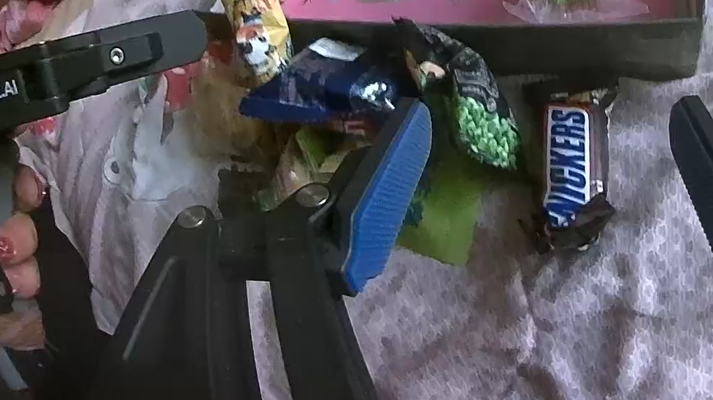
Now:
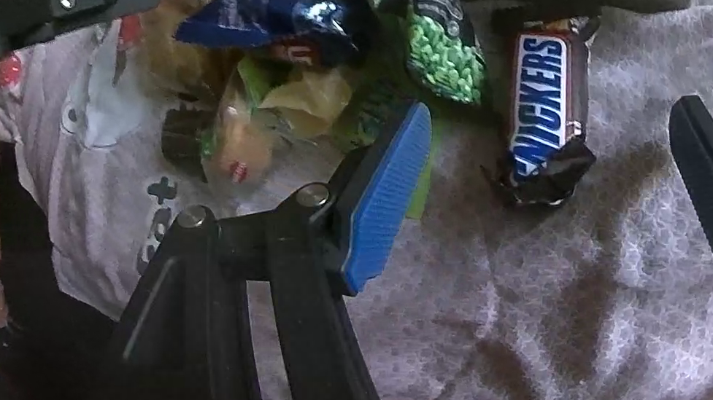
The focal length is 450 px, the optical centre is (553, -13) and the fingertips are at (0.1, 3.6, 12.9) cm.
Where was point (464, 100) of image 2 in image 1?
[502, 164]
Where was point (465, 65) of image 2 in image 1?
[502, 135]
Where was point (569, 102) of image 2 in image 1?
[592, 164]
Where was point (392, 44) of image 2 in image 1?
[438, 118]
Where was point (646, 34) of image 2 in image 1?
[657, 101]
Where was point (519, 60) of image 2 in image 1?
[548, 130]
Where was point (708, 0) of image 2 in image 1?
out of view
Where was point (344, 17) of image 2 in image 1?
[394, 95]
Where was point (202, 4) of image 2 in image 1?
[258, 79]
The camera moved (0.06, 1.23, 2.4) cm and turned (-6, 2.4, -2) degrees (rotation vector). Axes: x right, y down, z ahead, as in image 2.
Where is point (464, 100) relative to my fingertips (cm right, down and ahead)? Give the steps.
In image 1: (502, 164)
Lens distortion: small
Corrected for the turn = (502, 164) rotated by (6, -2.4, 2) degrees = (480, 110)
Shift in x = 480 - 464 = 16 px
Pixels from centre = 480 - 553 = -73 px
Depth = (focal length · move right - pixels from centre · move ahead) / shift = (450 · 0.06 - (-73) · 2.4) / 16 = (27 - (-175.2)) / 16 = 202.2 / 16 = 12.6 cm
Right of the camera ≈ -2.6 cm
Down from the camera ≈ 3.3 cm
Offset = (right, down, depth) - fingertips = (-2.6, 3.3, 12.6) - (0.1, 3.6, 12.9) = (-2.7, -0.3, -0.3) cm
Between the fingers? maybe
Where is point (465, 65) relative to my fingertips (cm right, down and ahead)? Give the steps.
In image 1: (502, 135)
Lens distortion: too large to triangulate
Depth ≈ 14.1 cm
Right of the camera = (x - centre x) · depth / focal length = (465 - 553) · 14.1 / 450 = -2.8 cm
Down from the camera = (y - centre y) · depth / focal length = (65 - (-13)) · 14.1 / 450 = 2.4 cm
Offset = (right, down, depth) - fingertips = (-2.8, 2.4, 14.1) - (0.1, 3.6, 12.9) = (-2.9, -1.2, 1.2) cm
Between the fingers? maybe
